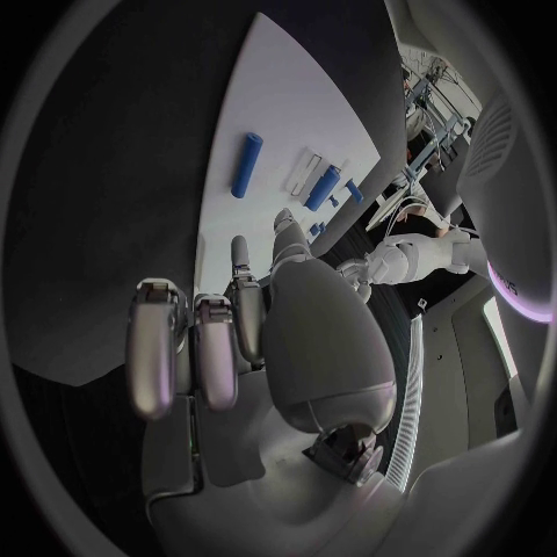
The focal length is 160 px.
Ranking the spot at pixel (192, 175) and the spot at pixel (144, 274) by distance from the camera, which comes out farther?
spot at pixel (144, 274)
the spot at pixel (385, 125) or the spot at pixel (241, 105) nearer to camera
spot at pixel (241, 105)
The spot at pixel (161, 150) is it farther from camera than the spot at pixel (376, 146)? Reply YES or NO.
NO
How far off is the spot at pixel (266, 138) from whoever took this picture in inches? Just the number.
4.9
